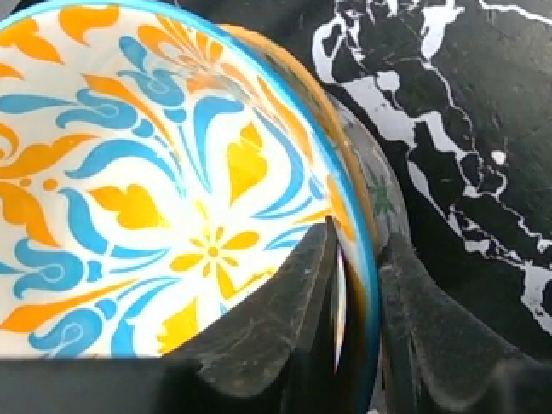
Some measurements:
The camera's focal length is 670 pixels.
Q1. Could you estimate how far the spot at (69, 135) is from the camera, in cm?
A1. 18.2

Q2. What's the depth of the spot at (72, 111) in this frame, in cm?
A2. 17.6

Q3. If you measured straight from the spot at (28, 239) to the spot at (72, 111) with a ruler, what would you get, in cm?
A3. 3.7

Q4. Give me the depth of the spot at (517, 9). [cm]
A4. 18.5

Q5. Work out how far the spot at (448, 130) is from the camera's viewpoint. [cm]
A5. 20.1

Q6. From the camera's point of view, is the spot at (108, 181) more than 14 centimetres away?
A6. Yes.

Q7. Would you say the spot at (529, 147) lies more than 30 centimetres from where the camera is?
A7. No.

